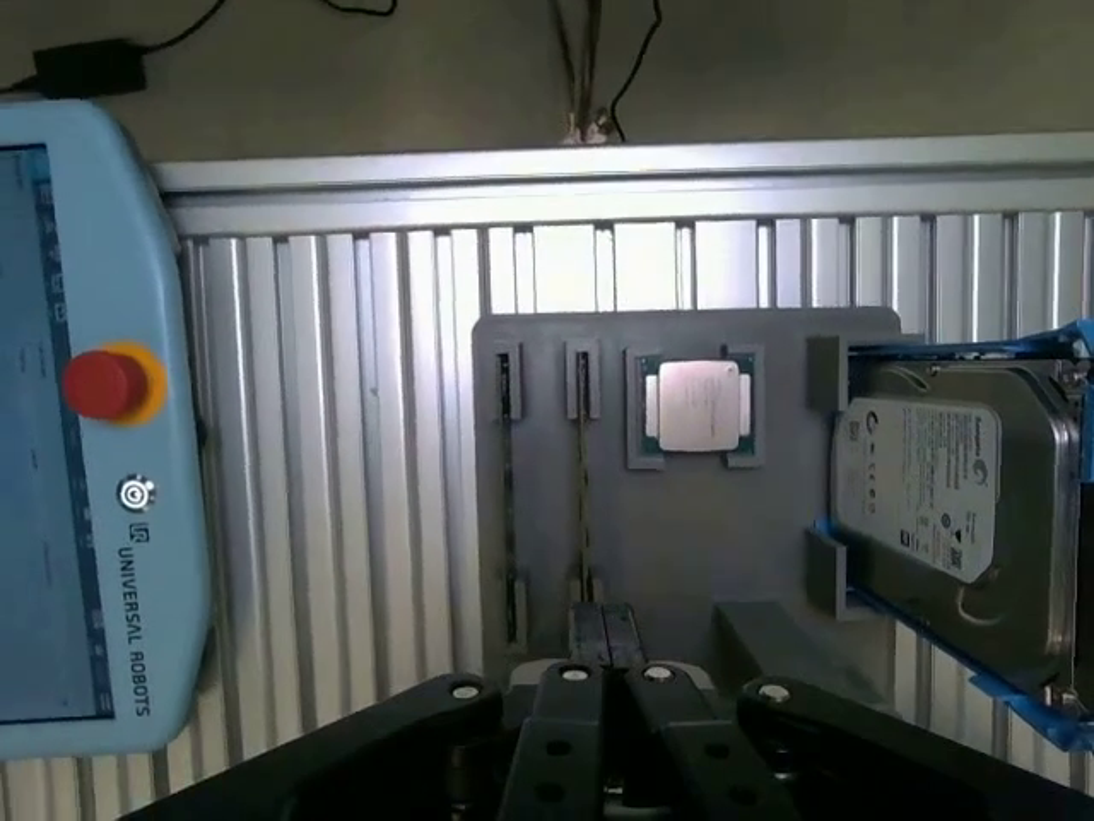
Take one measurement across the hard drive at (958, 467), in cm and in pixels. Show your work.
Real size ≈ 10.2 cm
Opposite edges: (956, 359), (963, 659)
Size in pixels = √((963 − 956)² + (659 − 359)²) = 300 px
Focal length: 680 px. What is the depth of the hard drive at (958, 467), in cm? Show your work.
Distance = focal length × real size / size in pixels = 680 × 10.2 / 300 = 23.1 cm
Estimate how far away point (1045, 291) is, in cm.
33.1
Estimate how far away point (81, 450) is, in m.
0.301
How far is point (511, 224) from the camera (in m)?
0.333
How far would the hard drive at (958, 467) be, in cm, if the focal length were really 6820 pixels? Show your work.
Distance = focal length × real size / size in pixels = 6820 × 10.2 / 300 = 231.9 cm
